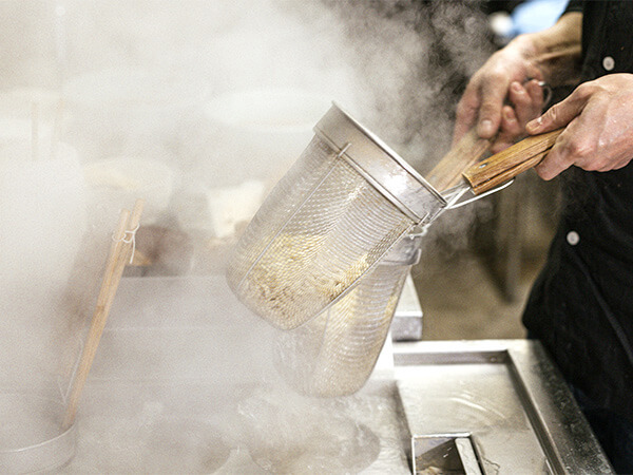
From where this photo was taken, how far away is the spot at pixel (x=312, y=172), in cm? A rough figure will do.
89 cm
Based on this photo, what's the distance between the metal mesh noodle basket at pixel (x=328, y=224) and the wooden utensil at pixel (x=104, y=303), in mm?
229 mm
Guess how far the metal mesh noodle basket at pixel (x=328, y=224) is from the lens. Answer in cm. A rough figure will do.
89 cm
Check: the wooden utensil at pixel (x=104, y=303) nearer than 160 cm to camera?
yes
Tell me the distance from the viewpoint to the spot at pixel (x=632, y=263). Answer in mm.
1176 mm
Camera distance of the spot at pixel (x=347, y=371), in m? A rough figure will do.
1.00 m
